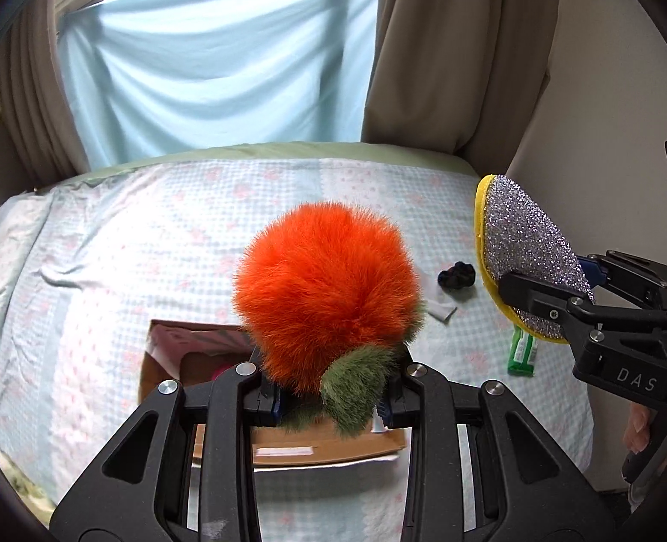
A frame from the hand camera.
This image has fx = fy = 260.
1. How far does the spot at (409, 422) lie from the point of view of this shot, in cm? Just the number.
6.8
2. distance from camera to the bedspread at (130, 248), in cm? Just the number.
49.2
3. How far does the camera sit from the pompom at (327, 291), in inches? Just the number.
3.0
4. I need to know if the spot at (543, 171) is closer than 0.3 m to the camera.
No
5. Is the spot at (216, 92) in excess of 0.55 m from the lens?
Yes
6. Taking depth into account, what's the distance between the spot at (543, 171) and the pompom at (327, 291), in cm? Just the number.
91.4
